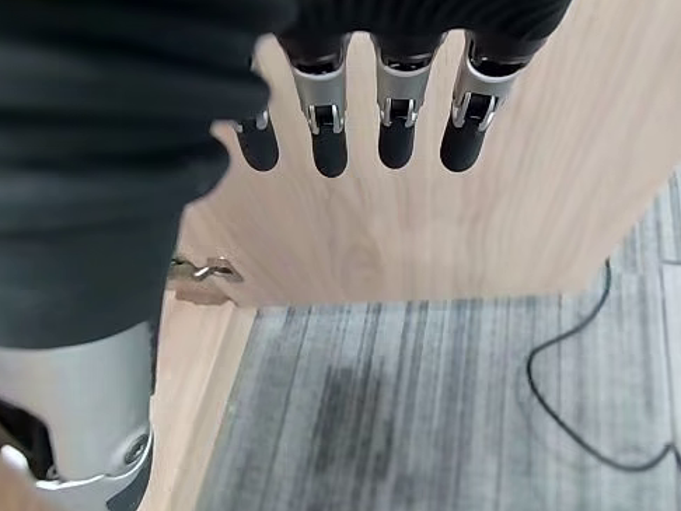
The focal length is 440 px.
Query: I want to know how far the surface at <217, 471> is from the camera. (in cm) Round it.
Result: About 53 cm.
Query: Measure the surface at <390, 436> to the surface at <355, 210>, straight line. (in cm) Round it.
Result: It comes to 29 cm.
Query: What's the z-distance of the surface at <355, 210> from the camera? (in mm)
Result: About 374 mm.
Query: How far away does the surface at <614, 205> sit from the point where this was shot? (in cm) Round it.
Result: Maybe 36 cm.
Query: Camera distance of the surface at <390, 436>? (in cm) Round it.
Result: 52 cm, roughly.
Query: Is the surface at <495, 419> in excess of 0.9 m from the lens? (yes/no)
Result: No.
